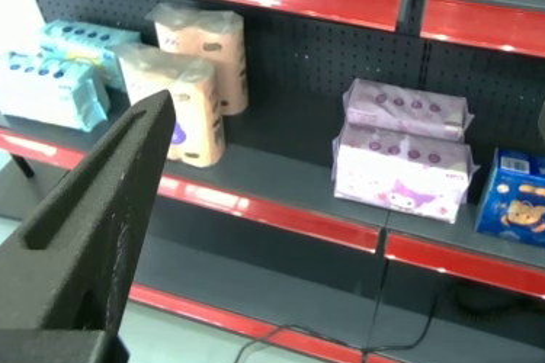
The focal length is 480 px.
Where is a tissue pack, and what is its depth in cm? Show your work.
Pixel: (45, 90)
Edge pixels: (42, 120), (54, 59)
Span in the image = √((54 − 42)² + (120 − 59)²) = 62 px
Actual span ≈ 10.6 cm
Distance = focal length × actual span ÷ span in the image = 480 × 10.6 ÷ 62 = 82.1 cm
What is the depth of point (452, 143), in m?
0.711
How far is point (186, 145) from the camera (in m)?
0.728
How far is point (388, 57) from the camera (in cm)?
81.0
